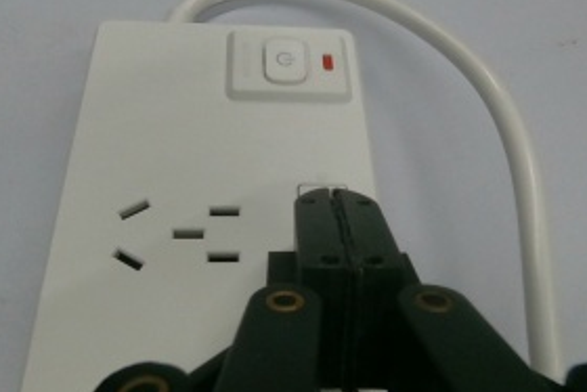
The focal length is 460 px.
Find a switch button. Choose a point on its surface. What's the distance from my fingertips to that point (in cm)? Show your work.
Where the fingertips would meet: pixel (324, 233), depth ≈ 11.4 cm
Switch button: pixel (284, 59), depth ≈ 14.3 cm
Forward = object depth − fingertip depth = 14.3 − 11.4 = 2.9 cm
Right of the fingertips ≈ -1.0 cm
Down from the fingertips ≈ -5.3 cm
Straight-line distance = √(forward² + right² + down²) = √(2.9² + (-1.0)² + (-5.3)²) = 6.1 cm
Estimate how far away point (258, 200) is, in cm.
12.3
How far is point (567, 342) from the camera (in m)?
0.14
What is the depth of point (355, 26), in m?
0.19
